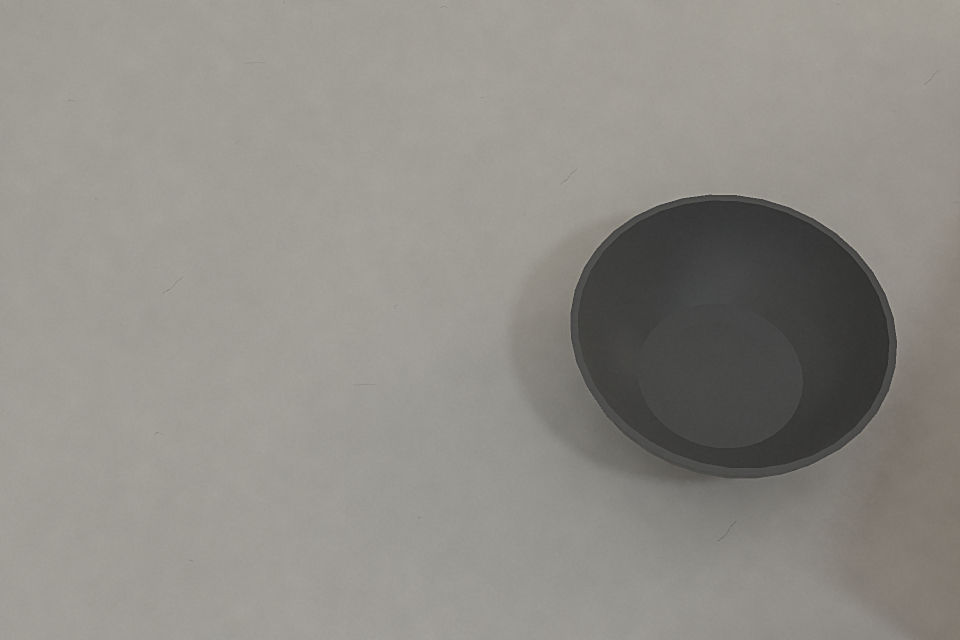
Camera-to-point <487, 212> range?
0.715 m
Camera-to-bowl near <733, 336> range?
0.679 m
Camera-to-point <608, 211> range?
0.716 m
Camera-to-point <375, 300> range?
0.692 m
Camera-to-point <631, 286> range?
0.673 m
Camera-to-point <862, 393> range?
0.637 m
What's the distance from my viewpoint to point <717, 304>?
0.686 m
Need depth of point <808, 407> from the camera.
0.657 m
